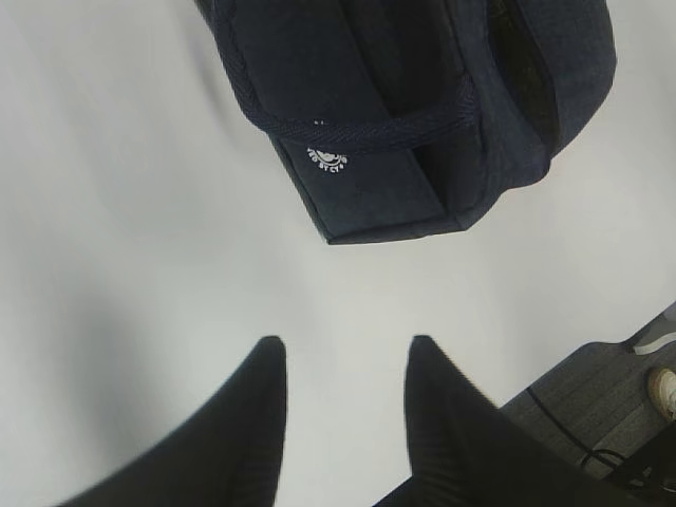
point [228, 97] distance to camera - 0.332 metres.
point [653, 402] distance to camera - 1.712 metres.
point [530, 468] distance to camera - 0.068 metres.
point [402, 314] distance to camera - 0.377 metres.
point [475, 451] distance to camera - 0.073 metres.
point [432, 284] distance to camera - 0.389 metres.
